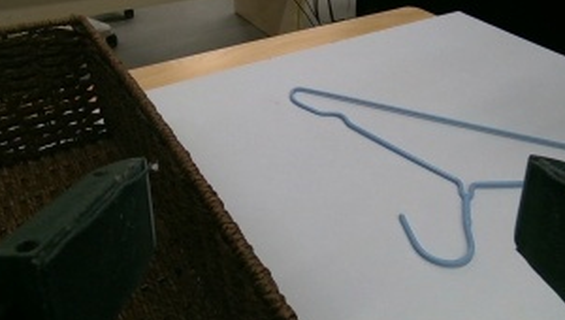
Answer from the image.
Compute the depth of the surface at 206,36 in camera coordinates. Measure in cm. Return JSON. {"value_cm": 195.3}
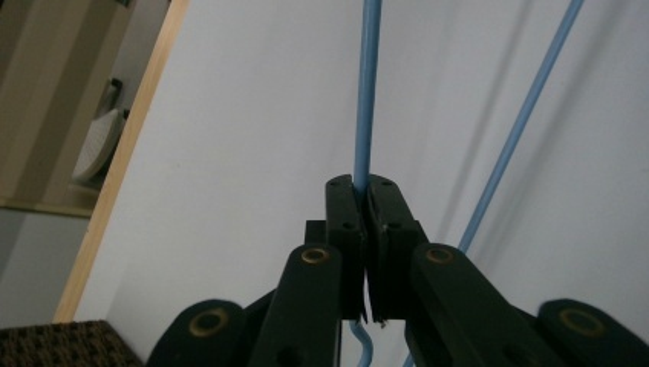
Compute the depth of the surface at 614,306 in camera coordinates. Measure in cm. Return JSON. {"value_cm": 13.1}
